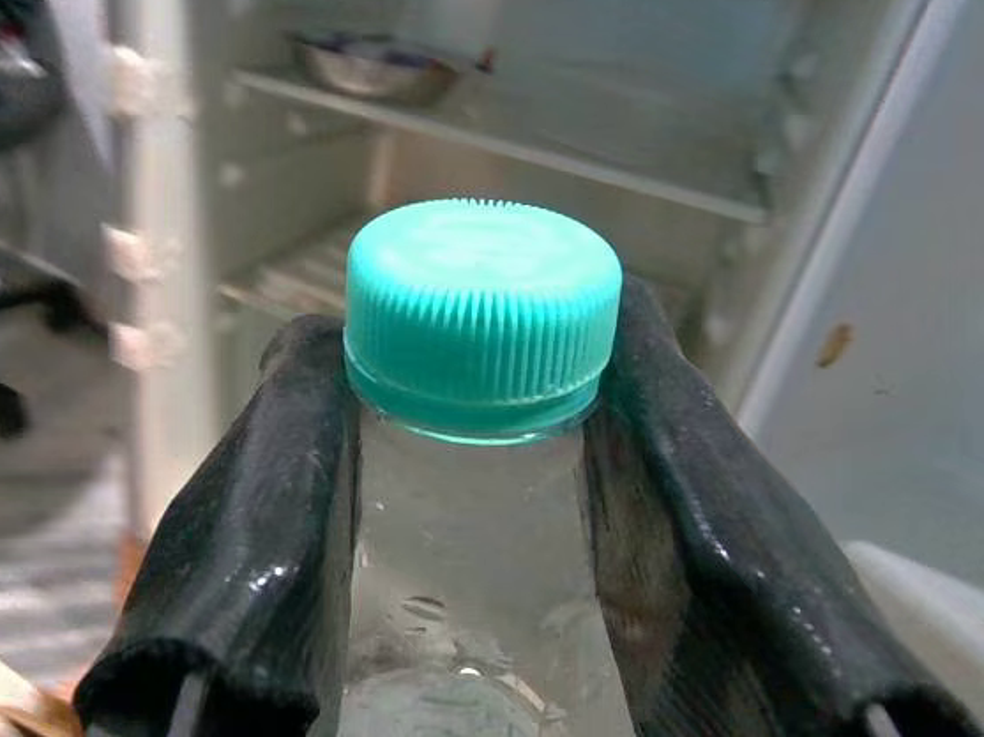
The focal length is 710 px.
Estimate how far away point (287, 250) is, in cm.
66.1
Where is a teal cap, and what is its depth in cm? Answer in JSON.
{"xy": [481, 313], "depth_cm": 6.4}
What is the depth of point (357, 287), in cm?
7.3
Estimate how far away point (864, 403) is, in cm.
22.2
